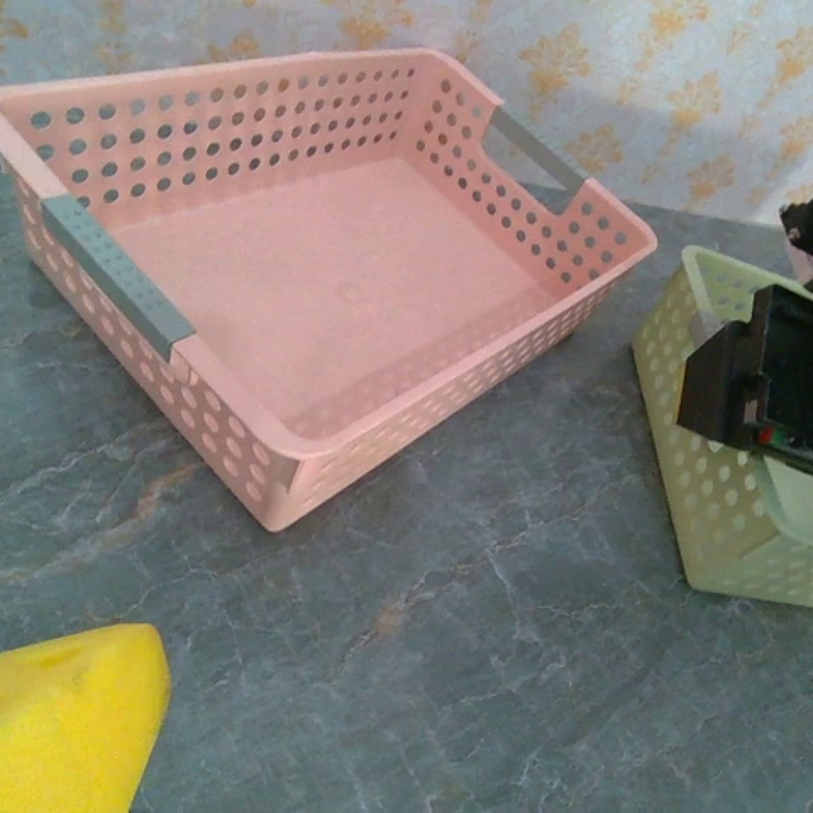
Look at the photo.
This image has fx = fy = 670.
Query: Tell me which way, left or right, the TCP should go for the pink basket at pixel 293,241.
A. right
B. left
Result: B. left
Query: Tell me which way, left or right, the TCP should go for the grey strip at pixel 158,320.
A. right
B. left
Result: B. left
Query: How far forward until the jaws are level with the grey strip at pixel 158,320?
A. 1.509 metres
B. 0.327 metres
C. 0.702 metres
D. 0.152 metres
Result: D. 0.152 metres
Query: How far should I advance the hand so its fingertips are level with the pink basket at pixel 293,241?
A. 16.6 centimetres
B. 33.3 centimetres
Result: B. 33.3 centimetres
